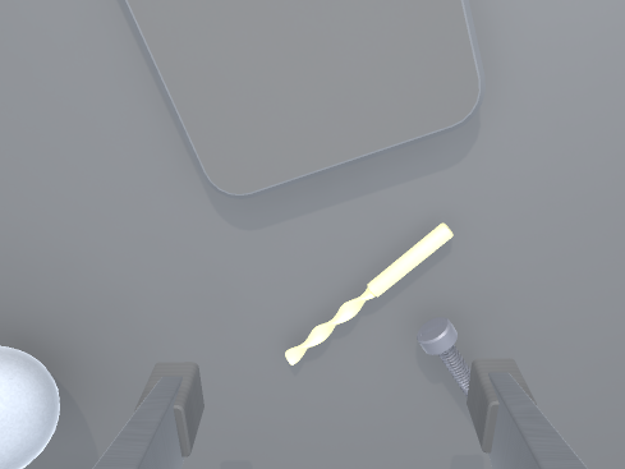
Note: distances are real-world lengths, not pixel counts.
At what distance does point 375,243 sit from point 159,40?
0.077 meters

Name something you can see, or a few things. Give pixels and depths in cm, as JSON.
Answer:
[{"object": "bolt", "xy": [441, 343], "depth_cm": 16.0}]

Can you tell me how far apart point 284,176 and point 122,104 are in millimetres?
47

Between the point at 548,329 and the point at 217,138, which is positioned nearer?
the point at 217,138

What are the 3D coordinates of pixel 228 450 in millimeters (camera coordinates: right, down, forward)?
(-30, 77, 194)

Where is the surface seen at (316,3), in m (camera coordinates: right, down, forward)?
(0.001, -0.053, 0.129)

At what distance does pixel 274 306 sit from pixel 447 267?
0.178 ft

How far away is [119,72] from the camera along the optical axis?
145 millimetres

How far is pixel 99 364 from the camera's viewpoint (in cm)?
18.2

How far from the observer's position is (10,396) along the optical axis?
0.154m

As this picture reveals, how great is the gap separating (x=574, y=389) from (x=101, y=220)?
0.520 ft

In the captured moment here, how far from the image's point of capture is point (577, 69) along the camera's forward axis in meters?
0.140

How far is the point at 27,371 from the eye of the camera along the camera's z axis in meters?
0.162

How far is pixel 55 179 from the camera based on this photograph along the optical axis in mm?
157

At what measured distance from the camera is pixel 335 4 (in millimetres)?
129

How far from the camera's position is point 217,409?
0.187 metres
